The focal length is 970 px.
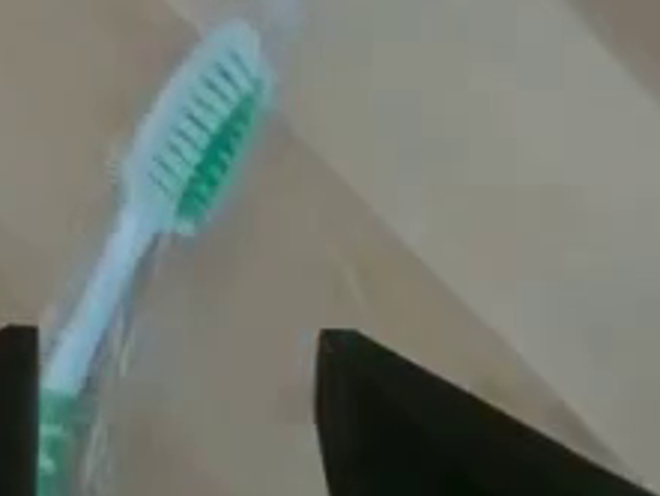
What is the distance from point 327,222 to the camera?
161 mm

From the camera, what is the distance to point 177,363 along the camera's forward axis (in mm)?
162

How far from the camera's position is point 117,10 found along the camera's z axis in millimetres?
148

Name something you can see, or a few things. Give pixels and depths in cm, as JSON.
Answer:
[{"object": "single green toothbrush", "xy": [183, 150], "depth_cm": 15.2}]

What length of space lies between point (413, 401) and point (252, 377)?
0.080 m

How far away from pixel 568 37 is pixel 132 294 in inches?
3.13

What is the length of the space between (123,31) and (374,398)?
0.276 ft

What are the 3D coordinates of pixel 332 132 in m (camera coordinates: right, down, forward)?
(0.000, -0.018, 0.158)

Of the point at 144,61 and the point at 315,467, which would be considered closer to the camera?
the point at 144,61

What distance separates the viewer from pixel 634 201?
17.0 cm

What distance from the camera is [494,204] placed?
166 millimetres

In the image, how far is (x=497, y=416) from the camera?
0.278ft

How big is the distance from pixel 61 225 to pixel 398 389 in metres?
0.082

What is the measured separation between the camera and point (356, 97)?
0.158 metres

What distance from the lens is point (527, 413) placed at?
0.573 ft

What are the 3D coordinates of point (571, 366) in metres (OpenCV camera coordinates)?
(0.038, 0.019, 0.174)
